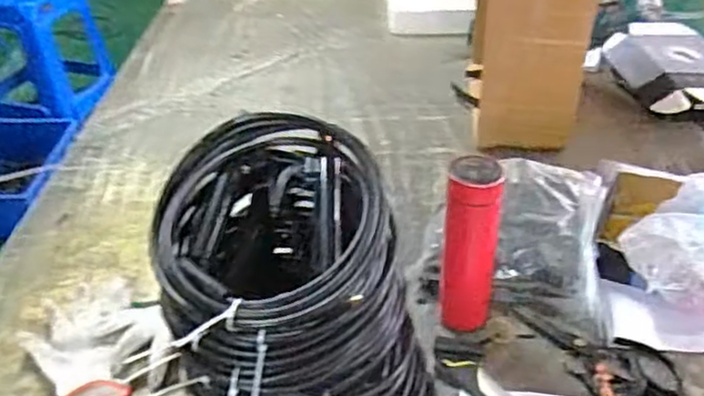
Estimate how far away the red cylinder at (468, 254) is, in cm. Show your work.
Opposite edges: (478, 154), (462, 332)
Actual size ≈ 21.9 cm
Size in pixels = √((478 - 462)² + (332 - 154)²) = 179 px
Focal length ≈ 690 px
Depth = focal length × actual size / size in pixels = 690 × 21.9 / 179 = 84.4 cm
